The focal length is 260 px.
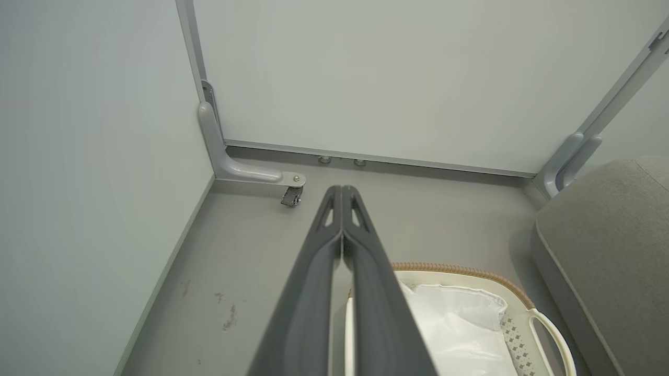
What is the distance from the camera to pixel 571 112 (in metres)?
0.627

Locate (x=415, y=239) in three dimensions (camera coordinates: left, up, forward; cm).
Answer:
(-19.4, -15.2, 62.3)

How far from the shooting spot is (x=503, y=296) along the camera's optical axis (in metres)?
0.411

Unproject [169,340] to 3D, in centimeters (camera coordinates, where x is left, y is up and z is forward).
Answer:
(28.3, -27.6, 41.1)

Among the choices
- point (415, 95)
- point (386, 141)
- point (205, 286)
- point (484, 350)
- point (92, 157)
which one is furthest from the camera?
point (386, 141)

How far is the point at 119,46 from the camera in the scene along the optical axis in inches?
10.63

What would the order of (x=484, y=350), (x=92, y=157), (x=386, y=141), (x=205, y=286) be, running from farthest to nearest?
(x=386, y=141) → (x=205, y=286) → (x=484, y=350) → (x=92, y=157)

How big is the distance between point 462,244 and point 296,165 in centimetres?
49.4

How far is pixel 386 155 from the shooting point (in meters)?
0.716

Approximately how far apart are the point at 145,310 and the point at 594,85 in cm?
101.8

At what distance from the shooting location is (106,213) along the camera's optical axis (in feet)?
0.923

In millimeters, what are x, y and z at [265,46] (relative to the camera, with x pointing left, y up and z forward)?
(145, 269, 516)

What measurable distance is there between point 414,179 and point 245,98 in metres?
0.525

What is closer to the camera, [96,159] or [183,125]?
[96,159]

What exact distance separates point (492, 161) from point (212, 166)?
0.748 metres

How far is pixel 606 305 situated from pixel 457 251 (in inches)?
10.63

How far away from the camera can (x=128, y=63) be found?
0.287 m

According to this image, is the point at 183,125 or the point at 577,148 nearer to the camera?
the point at 183,125

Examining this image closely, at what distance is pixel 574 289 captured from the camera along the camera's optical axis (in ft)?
1.479

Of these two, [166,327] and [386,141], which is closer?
[166,327]

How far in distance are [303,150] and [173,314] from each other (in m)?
0.459

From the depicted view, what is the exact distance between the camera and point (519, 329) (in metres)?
0.390

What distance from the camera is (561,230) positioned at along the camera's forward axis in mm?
493
